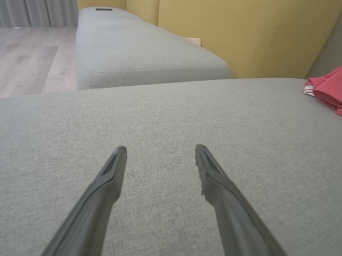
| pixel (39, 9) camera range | 264 centimeters |
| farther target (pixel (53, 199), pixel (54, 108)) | pixel (54, 108) |
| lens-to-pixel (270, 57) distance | 64 centimeters |
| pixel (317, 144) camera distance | 23 centimeters |
